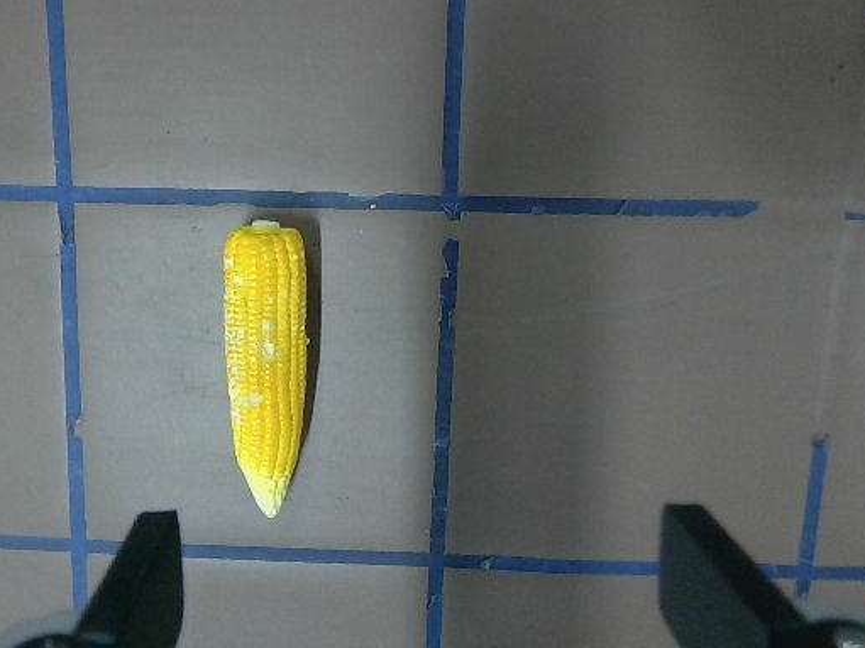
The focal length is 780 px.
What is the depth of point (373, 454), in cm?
50.5
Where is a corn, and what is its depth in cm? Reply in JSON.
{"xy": [264, 254], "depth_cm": 43.8}
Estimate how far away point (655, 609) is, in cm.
51.7
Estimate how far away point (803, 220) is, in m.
0.469
